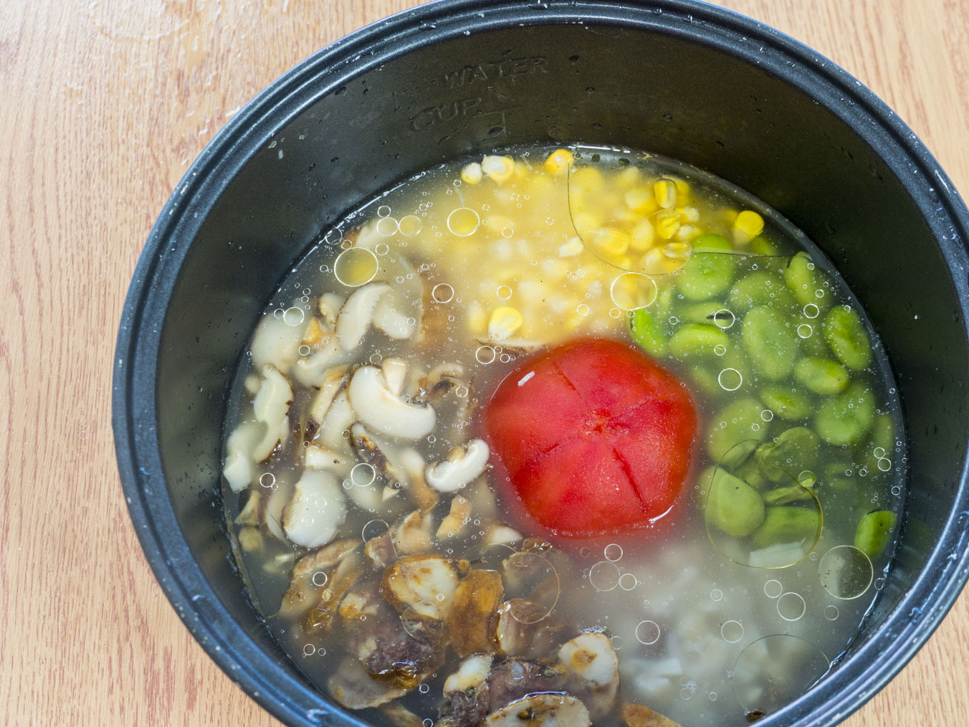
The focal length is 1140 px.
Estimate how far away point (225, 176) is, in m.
0.313
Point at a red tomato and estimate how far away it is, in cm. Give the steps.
Pixel: (594, 437)
Endpoints: (492, 396), (685, 473)
Apparent size = sqrt((685 - 492)^2 + (473 - 396)^2) = 208 px
Actual size ≈ 6.4 cm
Depth = focal length * actual size / apparent size = 1140 * 6.4 / 208 = 35.1 cm
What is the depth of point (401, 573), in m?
0.341
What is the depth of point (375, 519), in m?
0.353
